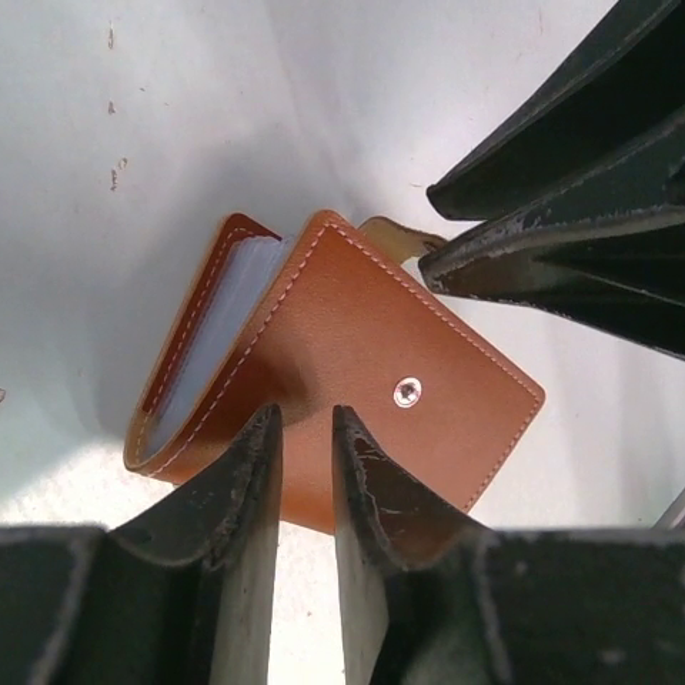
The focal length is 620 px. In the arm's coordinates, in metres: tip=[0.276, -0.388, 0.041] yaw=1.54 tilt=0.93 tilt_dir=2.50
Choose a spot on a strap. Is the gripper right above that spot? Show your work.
Strap: pixel (398, 241)
Going straight down, the gripper lands at: (293, 413)
Error right in the image: about 0.045 m
Error up in the image: about 0.042 m
Image right, in the arm's axes = (cos(yaw), sin(yaw)) = (cos(1.54), sin(1.54)) = (0.031, 1.000)
Image up, in the arm's axes = (-sin(yaw), cos(yaw)) = (-1.000, 0.031)
Move = error right * image right + error up * image up = 0.045 * (0.031, 1.000) + 0.042 * (-1.000, 0.031) = (-0.041, 0.046) m
Goal = tip + move = (0.276, -0.388) + (-0.041, 0.046) = (0.235, -0.342) m
Distance to move = sqrt((-0.041)^2 + 0.046^2) = 0.062 m
Lined up (within 0.02 m)? 0.062 >= 0.02, so no
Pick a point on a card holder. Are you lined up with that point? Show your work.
Card holder: pixel (310, 331)
Going straight down, the gripper lands at: (293, 413)
Error right in the image: about 0.003 m
Error up in the image: about 0.021 m
Image right, in the arm's axes = (cos(yaw), sin(yaw)) = (cos(1.54), sin(1.54)) = (0.031, 1.000)
Image up, in the arm's axes = (-sin(yaw), cos(yaw)) = (-1.000, 0.031)
Move = error right * image right + error up * image up = 0.003 * (0.031, 1.000) + 0.021 * (-1.000, 0.031) = (-0.021, 0.004) m
Goal = tip + move = (0.276, -0.388) + (-0.021, 0.004) = (0.255, -0.384) m
Distance to move = sqrt((-0.021)^2 + 0.004^2) = 0.021 m
Lined up (within 0.02 m)? 0.021 >= 0.02, so no
